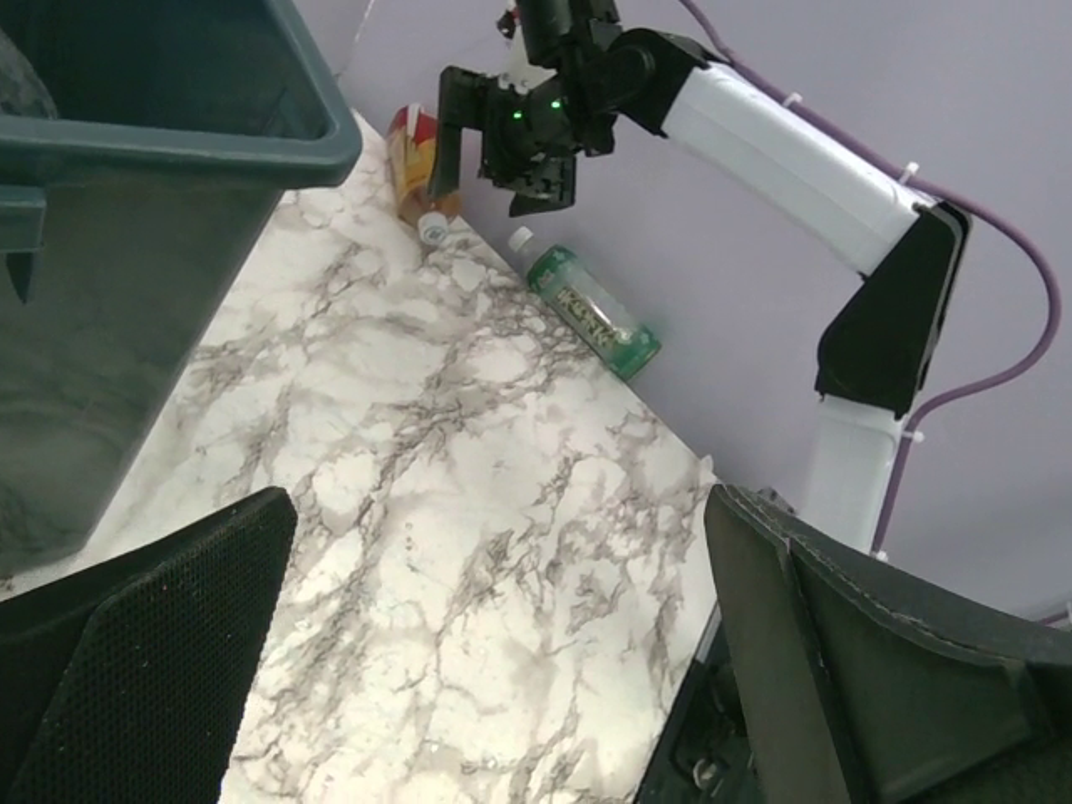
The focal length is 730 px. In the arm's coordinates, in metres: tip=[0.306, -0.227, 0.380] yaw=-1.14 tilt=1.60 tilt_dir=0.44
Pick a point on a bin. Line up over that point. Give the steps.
Bin: pixel (36, 243)
Going straight down, the gripper lands: below the image
Error right in the image ~ -0.107 m
Error up in the image ~ 0.068 m
Image right, in the arm's axes = (cos(yaw), sin(yaw)) = (cos(-1.14), sin(-1.14)) = (0.418, -0.909)
Image up, in the arm's axes = (-sin(yaw), cos(yaw)) = (0.909, 0.418)
Move = error right * image right + error up * image up = -0.107 * (0.418, -0.909) + 0.068 * (0.909, 0.418) = (0.017, 0.126) m
Target = tip + move = (0.306, -0.227) + (0.017, 0.126) = (0.323, -0.101) m
Length of the move = sqrt(0.017**2 + 0.126**2) = 0.127 m
Already lined up (within 0.02 m)? 0.127 >= 0.02, so no
